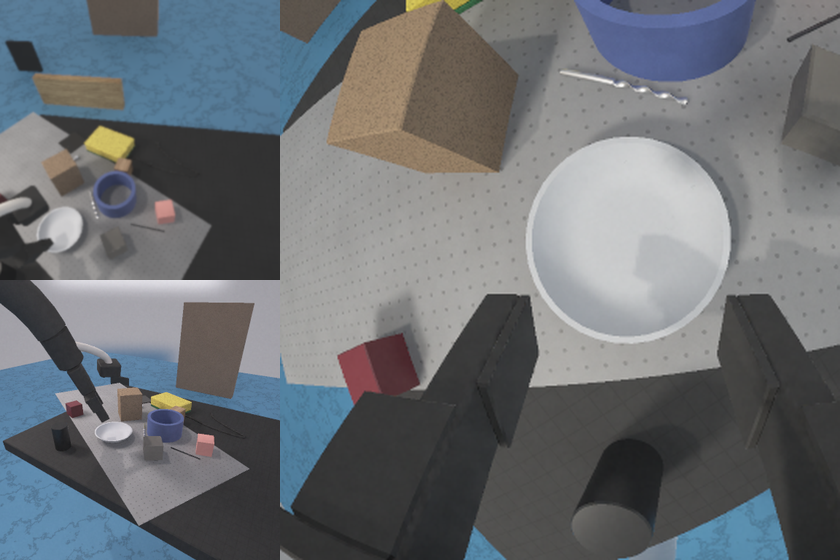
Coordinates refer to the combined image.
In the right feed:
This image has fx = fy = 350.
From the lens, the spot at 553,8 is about 177 millimeters away.
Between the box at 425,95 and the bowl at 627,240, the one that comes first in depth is the box.
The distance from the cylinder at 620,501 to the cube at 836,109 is 180 millimeters.
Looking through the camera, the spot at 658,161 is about 149 millimeters away.
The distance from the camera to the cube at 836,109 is 97 millimeters.
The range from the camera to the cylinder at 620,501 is 120 millimeters.
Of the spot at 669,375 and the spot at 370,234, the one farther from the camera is the spot at 370,234.
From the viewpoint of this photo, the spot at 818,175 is 133 millimeters away.
